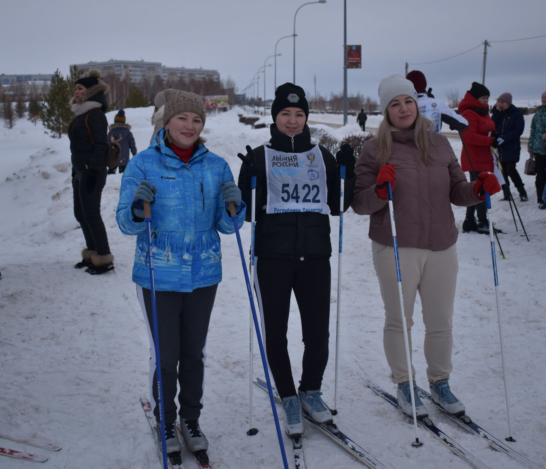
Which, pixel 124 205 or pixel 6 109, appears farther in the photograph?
pixel 6 109

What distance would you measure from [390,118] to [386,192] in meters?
0.59

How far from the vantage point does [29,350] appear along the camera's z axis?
13.0ft

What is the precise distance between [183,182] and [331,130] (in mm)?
18276

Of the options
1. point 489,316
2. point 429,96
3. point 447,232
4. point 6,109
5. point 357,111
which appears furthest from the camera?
point 357,111

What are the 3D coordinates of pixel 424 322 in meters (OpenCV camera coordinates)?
(1.03, 0.60, 3.02)

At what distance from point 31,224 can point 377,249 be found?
7855 millimetres

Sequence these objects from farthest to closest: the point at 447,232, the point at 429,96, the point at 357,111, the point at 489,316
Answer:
the point at 357,111 → the point at 429,96 → the point at 489,316 → the point at 447,232

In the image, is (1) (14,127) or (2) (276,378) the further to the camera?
(1) (14,127)

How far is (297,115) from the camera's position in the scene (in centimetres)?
288

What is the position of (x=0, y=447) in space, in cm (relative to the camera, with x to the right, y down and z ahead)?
(-159, 124, 259)

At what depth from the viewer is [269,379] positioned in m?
2.52

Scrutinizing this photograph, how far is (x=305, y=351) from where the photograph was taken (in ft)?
9.66

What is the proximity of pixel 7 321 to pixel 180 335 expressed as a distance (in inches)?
112

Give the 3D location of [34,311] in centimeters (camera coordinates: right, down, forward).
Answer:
(-255, 83, 474)

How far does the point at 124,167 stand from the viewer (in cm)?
1145

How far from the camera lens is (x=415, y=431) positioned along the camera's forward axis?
2.69 m

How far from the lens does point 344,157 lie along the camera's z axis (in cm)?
281

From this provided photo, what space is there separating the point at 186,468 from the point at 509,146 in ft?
24.9

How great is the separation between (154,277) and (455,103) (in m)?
42.9

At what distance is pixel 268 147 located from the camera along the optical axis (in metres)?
2.92

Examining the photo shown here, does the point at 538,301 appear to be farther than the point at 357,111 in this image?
No

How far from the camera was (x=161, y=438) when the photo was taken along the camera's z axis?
256 cm
